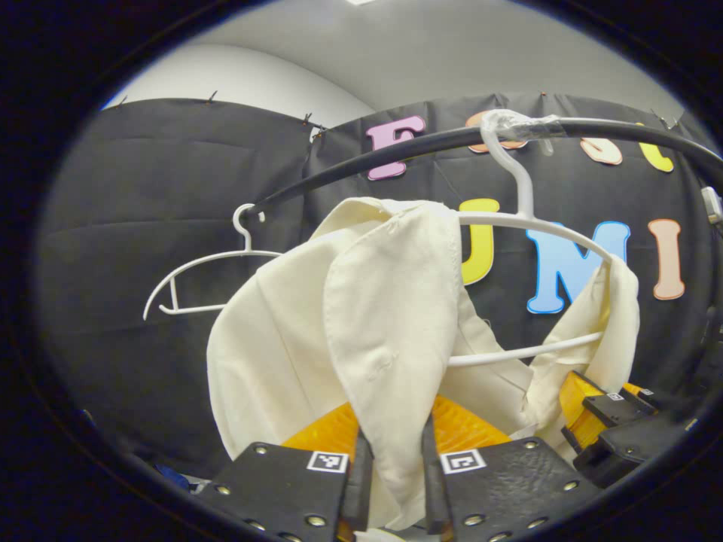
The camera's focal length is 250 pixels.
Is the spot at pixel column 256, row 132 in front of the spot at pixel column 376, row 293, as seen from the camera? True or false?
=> False.
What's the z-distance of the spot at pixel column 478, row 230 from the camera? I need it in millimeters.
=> 710mm.
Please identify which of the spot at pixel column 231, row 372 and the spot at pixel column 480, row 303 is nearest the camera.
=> The spot at pixel column 231, row 372.
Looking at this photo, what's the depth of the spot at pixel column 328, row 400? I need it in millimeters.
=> 116mm.
